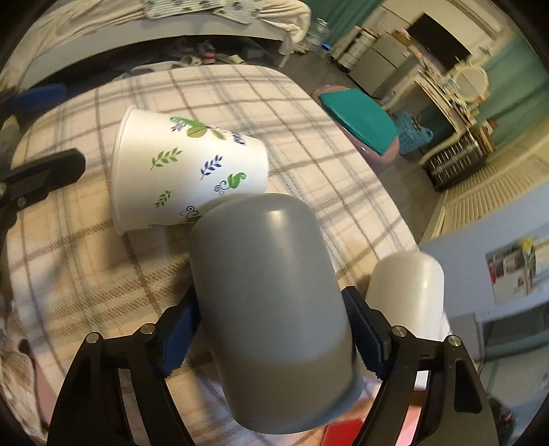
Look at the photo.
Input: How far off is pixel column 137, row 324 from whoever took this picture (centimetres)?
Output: About 9.8 cm.
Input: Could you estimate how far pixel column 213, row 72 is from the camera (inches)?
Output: About 8.2 in.
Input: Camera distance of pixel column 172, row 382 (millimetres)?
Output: About 93 mm.
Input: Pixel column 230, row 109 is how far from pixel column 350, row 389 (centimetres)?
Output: About 24.3 cm.
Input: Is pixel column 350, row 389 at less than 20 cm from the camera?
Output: Yes.
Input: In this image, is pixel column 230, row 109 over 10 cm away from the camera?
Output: Yes.
